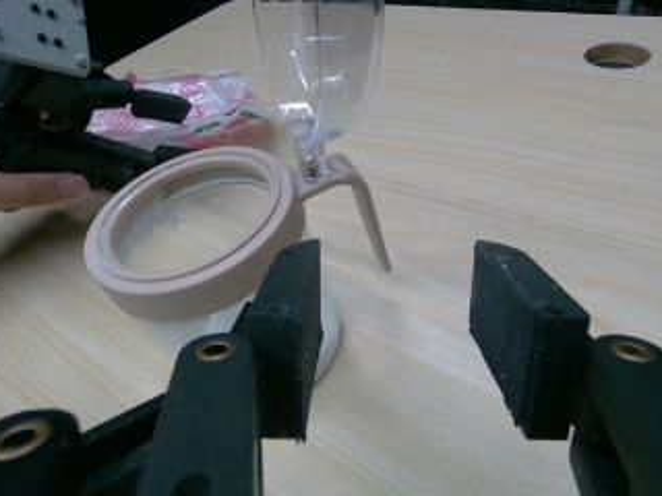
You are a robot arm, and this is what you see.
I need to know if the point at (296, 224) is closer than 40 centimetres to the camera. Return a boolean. True
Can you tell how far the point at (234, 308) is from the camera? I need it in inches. ~6.0 inches
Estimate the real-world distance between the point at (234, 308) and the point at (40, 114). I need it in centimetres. ~20.9 centimetres
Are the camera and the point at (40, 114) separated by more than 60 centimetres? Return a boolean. False
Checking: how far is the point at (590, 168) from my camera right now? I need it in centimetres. ~27.2 centimetres
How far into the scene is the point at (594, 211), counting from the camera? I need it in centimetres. ~24.6 centimetres
